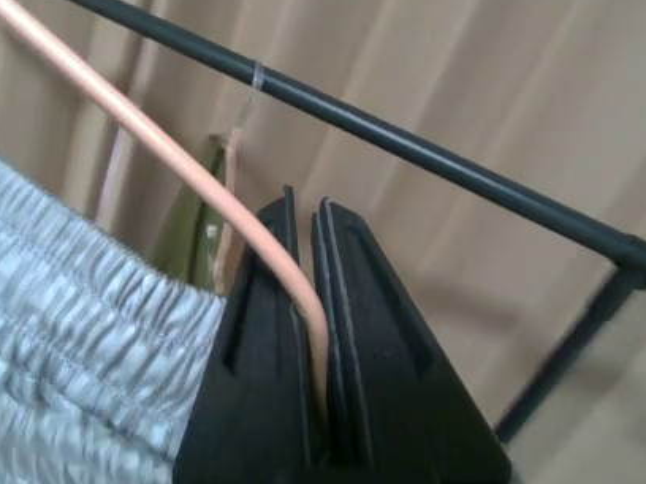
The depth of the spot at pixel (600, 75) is 49 cm.
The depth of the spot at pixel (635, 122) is 51 cm.
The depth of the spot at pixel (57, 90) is 66 cm.
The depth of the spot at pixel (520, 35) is 49 cm.
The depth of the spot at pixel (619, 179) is 54 cm.
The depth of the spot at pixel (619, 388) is 66 cm.
